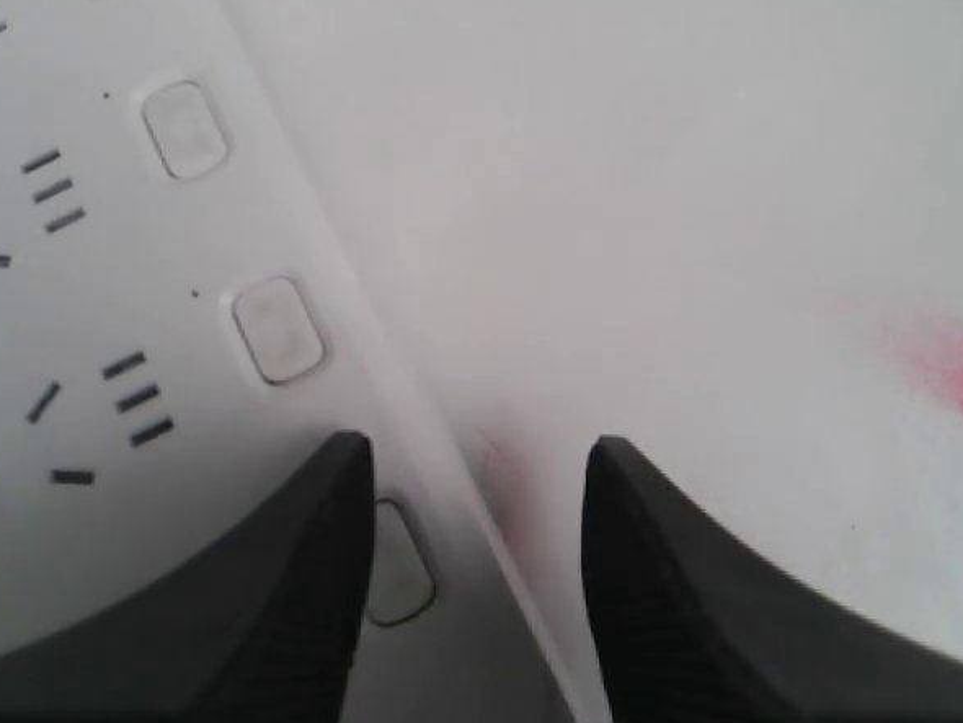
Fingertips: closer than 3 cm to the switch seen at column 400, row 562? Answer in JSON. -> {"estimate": true}
